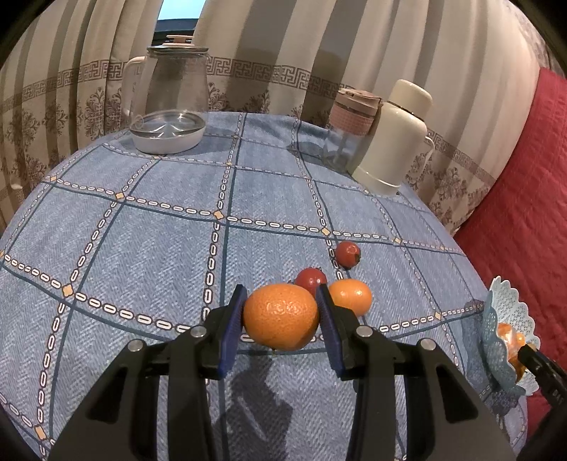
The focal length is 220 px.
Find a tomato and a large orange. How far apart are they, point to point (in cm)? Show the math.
Tomato: pixel (347, 253), depth ≈ 21.9 cm
Large orange: pixel (280, 316), depth ≈ 9.7 cm
Difference across the image ≈ 7.2 cm
Depth difference = 21.9 − 9.7 = 12.2 cm
Distance = √(difference across the image² + depth difference²) = √(7.2² + 12.2²) = 14.2 cm
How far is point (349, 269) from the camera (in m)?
0.23
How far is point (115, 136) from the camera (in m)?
0.31
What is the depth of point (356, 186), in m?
0.39
